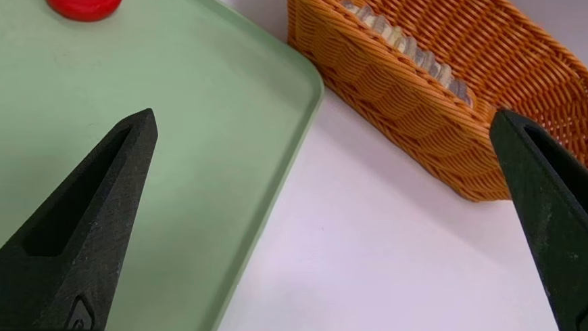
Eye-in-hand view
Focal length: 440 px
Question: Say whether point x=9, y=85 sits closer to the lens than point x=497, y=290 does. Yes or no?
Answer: yes

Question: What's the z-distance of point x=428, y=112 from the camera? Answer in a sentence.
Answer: It's 323 mm away.

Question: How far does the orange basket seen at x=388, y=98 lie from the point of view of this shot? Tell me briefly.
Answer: 339 mm, roughly.

